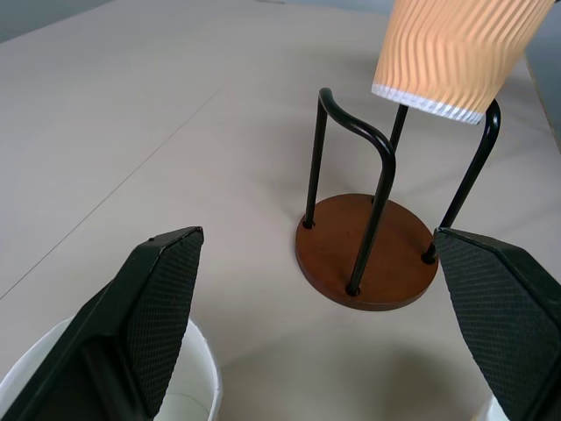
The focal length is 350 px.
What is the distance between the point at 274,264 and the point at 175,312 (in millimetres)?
176

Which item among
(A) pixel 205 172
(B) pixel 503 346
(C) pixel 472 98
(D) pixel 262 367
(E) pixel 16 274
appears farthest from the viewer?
(A) pixel 205 172

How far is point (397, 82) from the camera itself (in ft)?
0.555

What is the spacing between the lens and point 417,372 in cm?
20.0

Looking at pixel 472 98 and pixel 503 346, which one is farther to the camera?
pixel 472 98

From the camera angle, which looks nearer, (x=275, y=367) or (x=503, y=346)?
(x=503, y=346)

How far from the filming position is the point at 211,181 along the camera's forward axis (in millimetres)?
317

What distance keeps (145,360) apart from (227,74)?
45.6cm

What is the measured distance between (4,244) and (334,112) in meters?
0.274

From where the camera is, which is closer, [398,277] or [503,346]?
[503,346]

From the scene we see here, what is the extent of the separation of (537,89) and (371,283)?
1.339 ft

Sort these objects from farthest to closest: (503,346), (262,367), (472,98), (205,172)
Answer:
1. (205,172)
2. (262,367)
3. (472,98)
4. (503,346)

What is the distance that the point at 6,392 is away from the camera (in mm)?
113

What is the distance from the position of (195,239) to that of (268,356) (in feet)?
0.451

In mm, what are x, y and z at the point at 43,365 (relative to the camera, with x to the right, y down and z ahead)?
(-39, 25, 56)

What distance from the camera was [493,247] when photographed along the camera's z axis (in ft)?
0.252

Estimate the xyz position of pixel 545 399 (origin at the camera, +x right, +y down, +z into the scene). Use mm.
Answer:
(49, 35, 64)

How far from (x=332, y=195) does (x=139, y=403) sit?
0.832ft

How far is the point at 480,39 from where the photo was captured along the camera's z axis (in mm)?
144

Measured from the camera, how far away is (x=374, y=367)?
20.4 centimetres

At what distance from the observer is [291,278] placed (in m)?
0.248

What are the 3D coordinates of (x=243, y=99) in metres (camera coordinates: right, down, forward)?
(-0.047, -0.137, 0.420)

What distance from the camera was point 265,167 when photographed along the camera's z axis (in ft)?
1.076
